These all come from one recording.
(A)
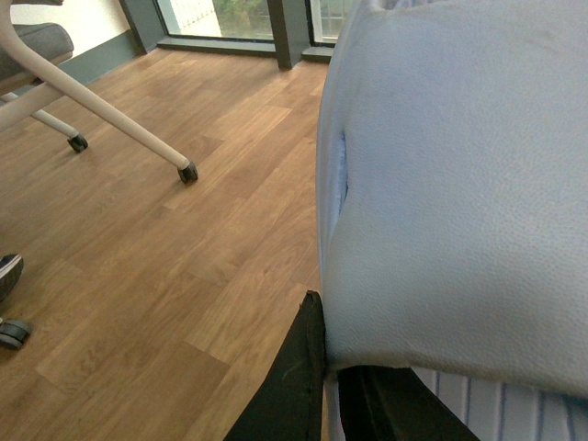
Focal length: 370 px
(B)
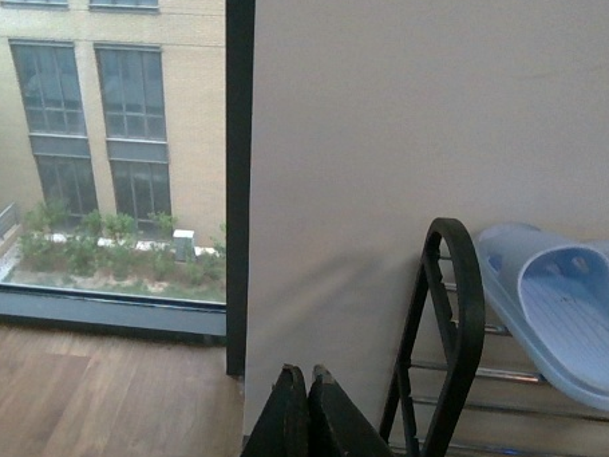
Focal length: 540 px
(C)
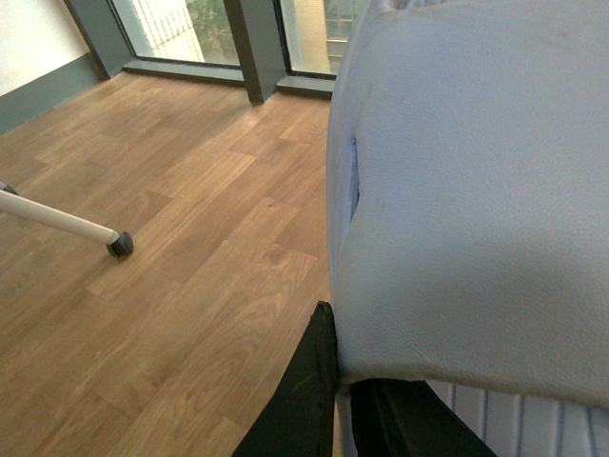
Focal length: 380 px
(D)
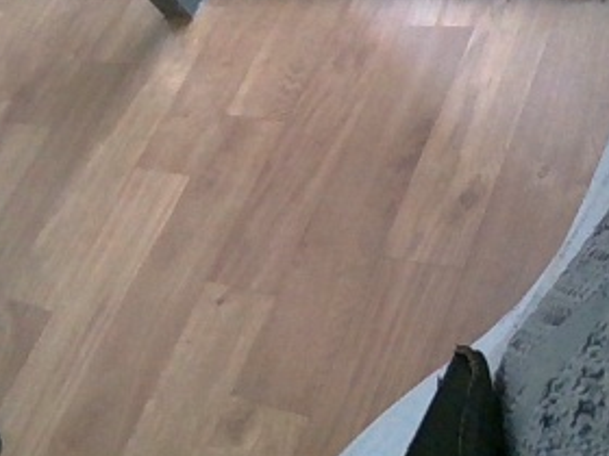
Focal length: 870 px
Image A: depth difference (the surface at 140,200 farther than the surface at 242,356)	36.1 cm
